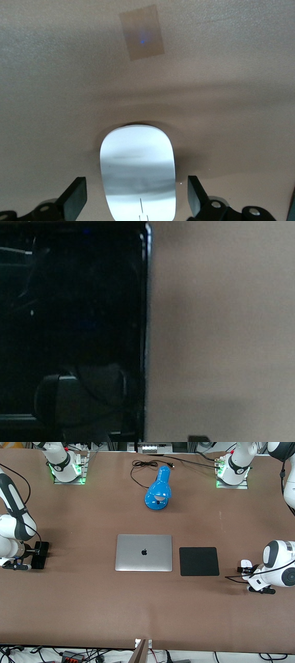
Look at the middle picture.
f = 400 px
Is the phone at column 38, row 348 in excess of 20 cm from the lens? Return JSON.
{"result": false}
